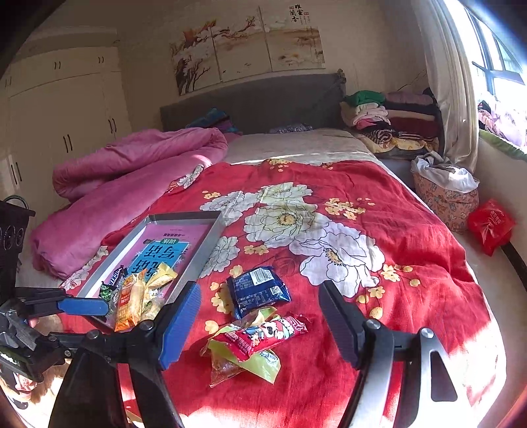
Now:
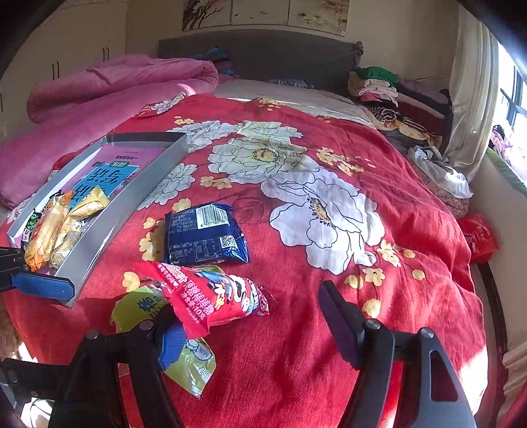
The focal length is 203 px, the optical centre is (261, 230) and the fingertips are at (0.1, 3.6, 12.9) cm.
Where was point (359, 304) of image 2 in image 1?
[367, 313]
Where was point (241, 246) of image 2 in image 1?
[284, 291]
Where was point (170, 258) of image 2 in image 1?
[240, 307]
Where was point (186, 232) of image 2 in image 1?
[247, 289]
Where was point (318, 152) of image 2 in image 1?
[327, 206]
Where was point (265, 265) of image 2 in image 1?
[302, 300]
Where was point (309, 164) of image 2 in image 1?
[321, 221]
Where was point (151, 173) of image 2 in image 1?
[204, 249]
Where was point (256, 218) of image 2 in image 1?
[290, 271]
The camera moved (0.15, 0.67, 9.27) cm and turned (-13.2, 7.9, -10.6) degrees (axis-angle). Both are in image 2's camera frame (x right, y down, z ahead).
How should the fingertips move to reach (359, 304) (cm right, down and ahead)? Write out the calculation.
Match in image 1: (367, 313)
Lens distortion: too large to triangulate
Estimated depth ≈ 13.8 cm
Right of the camera ≈ 7.7 cm
Down from the camera ≈ 5.8 cm
From the fingertips = (right, down, depth) - fingertips = (7.7, 5.8, 13.8) - (0.1, 3.6, 12.9) = (7.6, 2.2, 0.9) cm
Between the fingers? no
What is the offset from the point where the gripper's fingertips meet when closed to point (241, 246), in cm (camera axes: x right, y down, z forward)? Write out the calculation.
Match in image 1: (284, 291)
Lens distortion: small
Corrected for the turn = (284, 291) rotated by (13.2, -7.9, 10.6) degrees = (249, 243)
Parallax in x = 249 - 241 = 8 px, too small to triangulate
Estimated depth ≈ 16.5 cm
Right of the camera = (x - centre x) × depth / focal length = (241 - 261) × 16.5 / 203 = -1.6 cm
Down from the camera = (y - centre y) × depth / focal length = (246 - 230) × 16.5 / 203 = 1.3 cm
From the fingertips = (right, down, depth) - fingertips = (-1.6, 1.3, 16.5) - (0.1, 3.6, 12.9) = (-1.7, -2.3, 3.6) cm
Between the fingers? no
